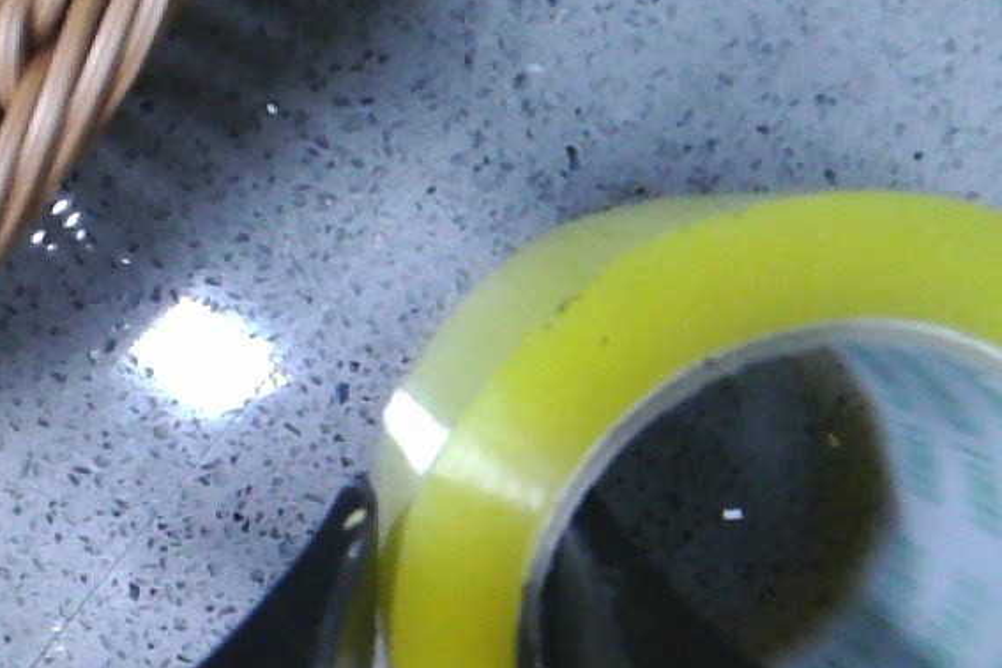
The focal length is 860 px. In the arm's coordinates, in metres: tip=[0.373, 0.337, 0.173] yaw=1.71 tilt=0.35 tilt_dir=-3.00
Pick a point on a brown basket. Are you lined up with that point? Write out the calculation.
Brown basket: pixel (18, 22)
Where the gripper would land: (448, 548)
Gap right in the image ~ -0.044 m
Gap up in the image ~ 0.066 m
Image right, in the arm's axes = (cos(yaw), sin(yaw)) = (cos(1.71), sin(1.71)) = (-0.139, 0.990)
Image up, in the arm's axes = (-sin(yaw), cos(yaw)) = (-0.990, -0.139)
Move = gap right * image right + gap up * image up = -0.044 * (-0.139, 0.990) + 0.066 * (-0.990, -0.139) = (-0.059, -0.053) m
New position = tip + move = (0.373, 0.337) + (-0.059, -0.053) = (0.314, 0.284) m
Length of the move = sqrt((-0.059)**2 + (-0.053)**2) = 0.079 m
Lined up (within 0.02 m)? 0.079 >= 0.02, so no
